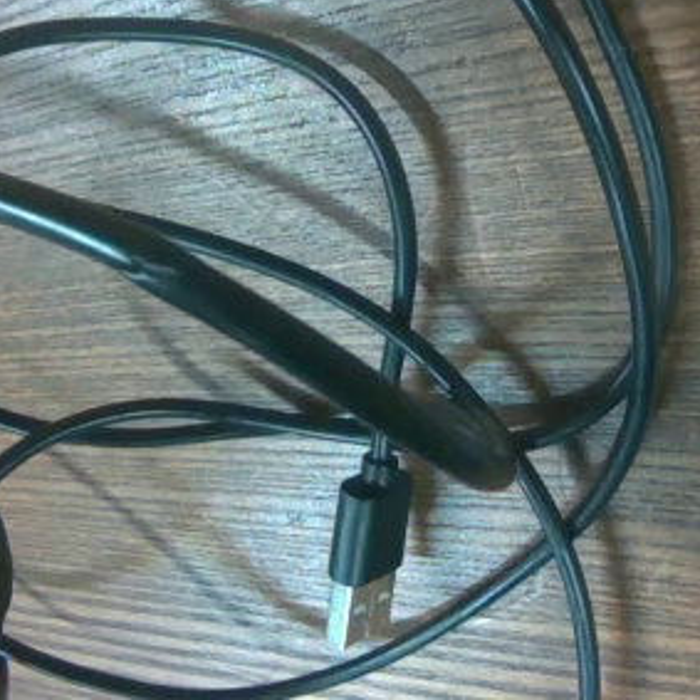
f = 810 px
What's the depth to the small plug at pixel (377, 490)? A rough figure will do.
13 cm
